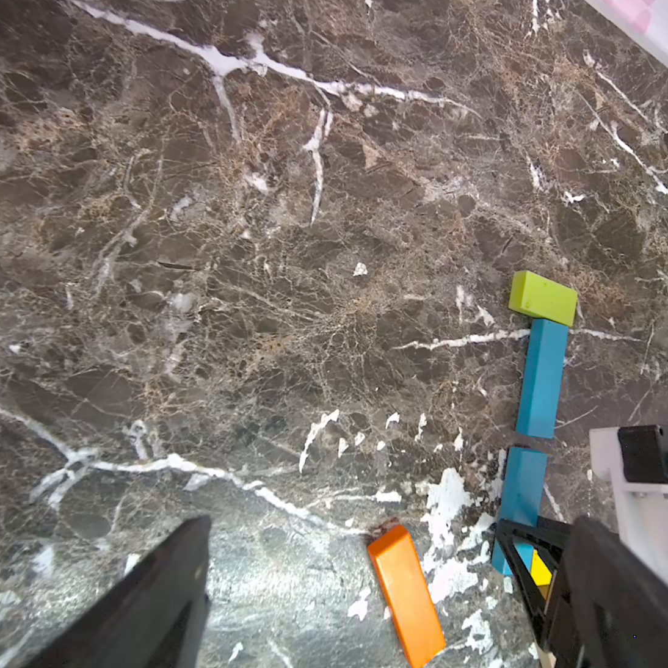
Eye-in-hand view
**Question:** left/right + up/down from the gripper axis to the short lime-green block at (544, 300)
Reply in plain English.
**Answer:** The alignment correction needed for the short lime-green block at (544, 300) in the gripper's own frame is 0.127 metres right and 0.056 metres down.

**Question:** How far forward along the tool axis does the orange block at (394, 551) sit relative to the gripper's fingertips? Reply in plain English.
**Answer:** Looks like 0.120 metres.

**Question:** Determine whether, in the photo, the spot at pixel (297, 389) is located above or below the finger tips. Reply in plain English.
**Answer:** The spot at pixel (297, 389) appears above the finger tips in the photo.

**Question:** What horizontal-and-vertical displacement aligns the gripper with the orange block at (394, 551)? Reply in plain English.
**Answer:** The offset is 0.002 metres right and 0.177 metres down.

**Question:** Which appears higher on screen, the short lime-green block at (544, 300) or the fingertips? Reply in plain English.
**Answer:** The short lime-green block at (544, 300) is higher in the frame.

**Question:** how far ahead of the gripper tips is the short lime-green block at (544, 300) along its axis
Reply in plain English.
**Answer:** Roughly 0.243 metres ahead of the tips.

